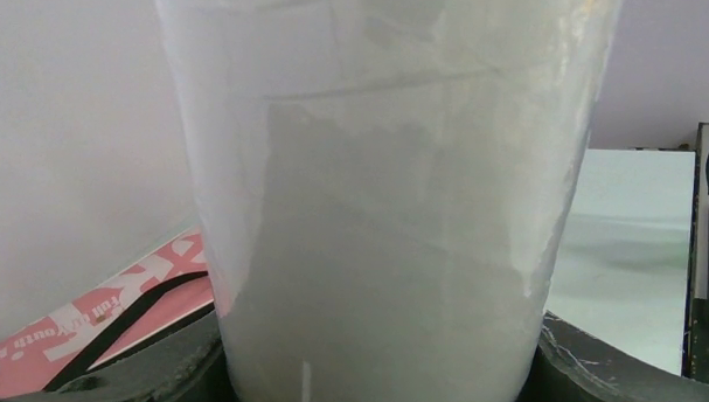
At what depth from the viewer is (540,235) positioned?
69 mm

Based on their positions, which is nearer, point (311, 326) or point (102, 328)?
point (311, 326)

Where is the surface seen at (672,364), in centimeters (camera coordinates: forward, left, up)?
(38.1, -25.9, -13.3)

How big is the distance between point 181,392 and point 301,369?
0.017 m

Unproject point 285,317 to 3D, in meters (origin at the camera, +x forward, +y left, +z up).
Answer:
(0.072, 0.010, -0.017)

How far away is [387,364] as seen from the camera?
0.071m

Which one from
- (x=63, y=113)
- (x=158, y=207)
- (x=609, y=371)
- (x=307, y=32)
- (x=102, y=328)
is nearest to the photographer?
(x=307, y=32)

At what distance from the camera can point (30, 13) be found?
666 mm

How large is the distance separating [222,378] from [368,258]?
0.043 meters

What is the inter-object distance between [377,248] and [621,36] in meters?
0.767

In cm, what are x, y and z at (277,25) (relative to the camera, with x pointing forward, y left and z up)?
(5.4, 0.8, 1.8)

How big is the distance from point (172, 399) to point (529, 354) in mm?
58

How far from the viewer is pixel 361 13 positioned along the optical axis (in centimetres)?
5.2

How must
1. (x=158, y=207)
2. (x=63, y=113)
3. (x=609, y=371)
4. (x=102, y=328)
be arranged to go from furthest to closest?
(x=158, y=207) > (x=63, y=113) > (x=102, y=328) > (x=609, y=371)

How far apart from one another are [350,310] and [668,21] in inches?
30.08

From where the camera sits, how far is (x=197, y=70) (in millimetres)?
62

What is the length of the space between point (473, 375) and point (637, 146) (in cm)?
80.7

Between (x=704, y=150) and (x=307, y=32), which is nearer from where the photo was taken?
(x=307, y=32)

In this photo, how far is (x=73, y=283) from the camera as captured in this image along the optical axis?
724mm

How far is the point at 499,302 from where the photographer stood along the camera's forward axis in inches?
2.80

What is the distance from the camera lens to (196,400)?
0.077 meters

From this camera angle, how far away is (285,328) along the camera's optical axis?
0.240 ft

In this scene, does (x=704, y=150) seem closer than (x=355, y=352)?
No
